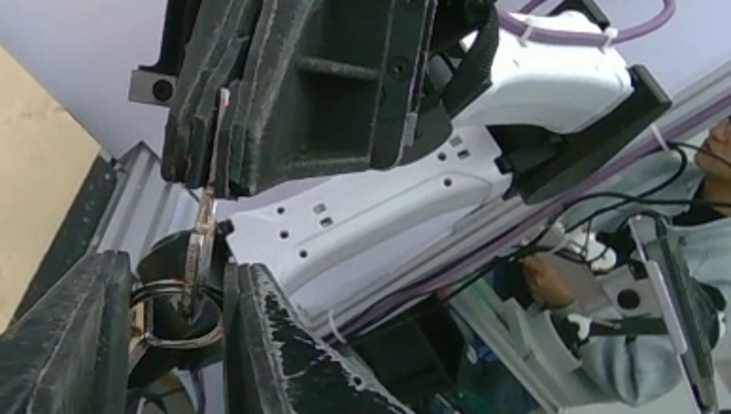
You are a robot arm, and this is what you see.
(1) The spot at pixel <635, 367> or the spot at pixel <291, 263>: which one is nearer the camera? Tell me briefly.
Solution: That's the spot at pixel <291, 263>.
(2) Now find how far the spot at pixel <12, 301> is from the spot at pixel <565, 227>. Tell me briefly.
Solution: Around 59.3 cm, point to point.
(3) The spot at pixel <12, 301> or the spot at pixel <520, 365>, farther from camera? Tell me briefly.
Solution: The more distant is the spot at pixel <520, 365>.
